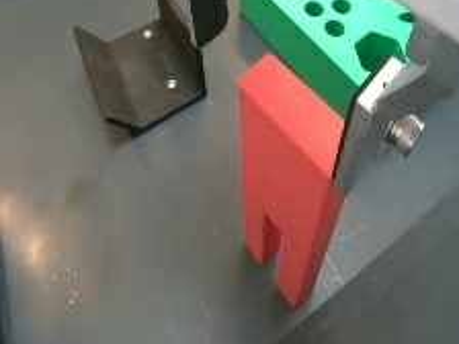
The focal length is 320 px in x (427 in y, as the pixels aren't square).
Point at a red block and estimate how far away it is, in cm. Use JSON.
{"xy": [289, 136], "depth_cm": 14.8}
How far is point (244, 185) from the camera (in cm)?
21.9
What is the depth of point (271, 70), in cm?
16.5
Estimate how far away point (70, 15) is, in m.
0.425
